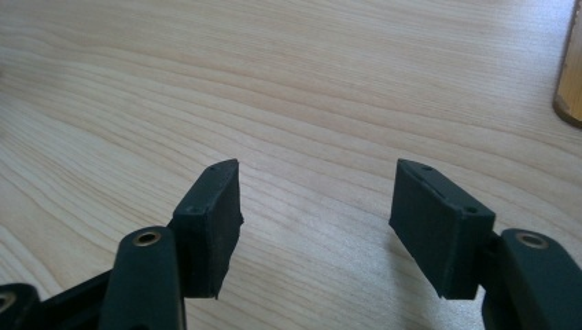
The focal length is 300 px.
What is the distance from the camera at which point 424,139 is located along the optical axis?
0.445 feet

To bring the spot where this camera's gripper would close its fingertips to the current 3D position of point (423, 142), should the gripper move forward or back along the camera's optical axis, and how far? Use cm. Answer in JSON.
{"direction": "forward", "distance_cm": 2.2}

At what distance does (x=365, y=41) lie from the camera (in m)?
0.183

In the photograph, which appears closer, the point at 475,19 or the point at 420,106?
the point at 420,106

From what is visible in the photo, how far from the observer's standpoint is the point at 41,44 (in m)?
0.281

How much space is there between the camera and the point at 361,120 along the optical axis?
14.9 cm

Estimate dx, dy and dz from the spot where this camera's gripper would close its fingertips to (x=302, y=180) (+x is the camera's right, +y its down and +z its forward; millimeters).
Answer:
(-3, 1, 24)

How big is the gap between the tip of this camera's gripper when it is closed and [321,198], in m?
0.020

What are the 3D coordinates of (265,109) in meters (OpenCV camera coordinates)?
(-0.014, -0.031, 0.167)

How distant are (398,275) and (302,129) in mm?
81

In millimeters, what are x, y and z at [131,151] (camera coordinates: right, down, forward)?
(-92, -7, 172)

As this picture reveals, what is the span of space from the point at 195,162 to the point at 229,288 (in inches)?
2.69

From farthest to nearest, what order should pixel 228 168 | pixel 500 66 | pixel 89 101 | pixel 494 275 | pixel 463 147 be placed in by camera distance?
pixel 89 101, pixel 500 66, pixel 463 147, pixel 228 168, pixel 494 275

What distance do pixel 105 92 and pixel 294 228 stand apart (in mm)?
178

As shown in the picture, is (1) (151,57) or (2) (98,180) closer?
(2) (98,180)

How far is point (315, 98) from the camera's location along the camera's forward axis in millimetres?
165

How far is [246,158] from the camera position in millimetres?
151

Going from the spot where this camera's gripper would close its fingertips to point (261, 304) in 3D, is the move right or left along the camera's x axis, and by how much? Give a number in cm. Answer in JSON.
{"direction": "left", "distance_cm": 2.0}

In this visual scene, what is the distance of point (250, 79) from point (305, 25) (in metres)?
0.060

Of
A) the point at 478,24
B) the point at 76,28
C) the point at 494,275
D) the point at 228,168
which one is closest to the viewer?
the point at 494,275

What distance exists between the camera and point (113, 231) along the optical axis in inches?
5.62

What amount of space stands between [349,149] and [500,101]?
0.243 feet

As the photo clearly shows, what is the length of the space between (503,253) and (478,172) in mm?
69

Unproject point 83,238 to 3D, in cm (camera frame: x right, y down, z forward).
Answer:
(-10.1, 3.6, 14.4)

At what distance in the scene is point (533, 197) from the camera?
112mm

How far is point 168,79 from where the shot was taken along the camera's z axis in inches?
8.06

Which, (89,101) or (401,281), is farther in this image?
(89,101)
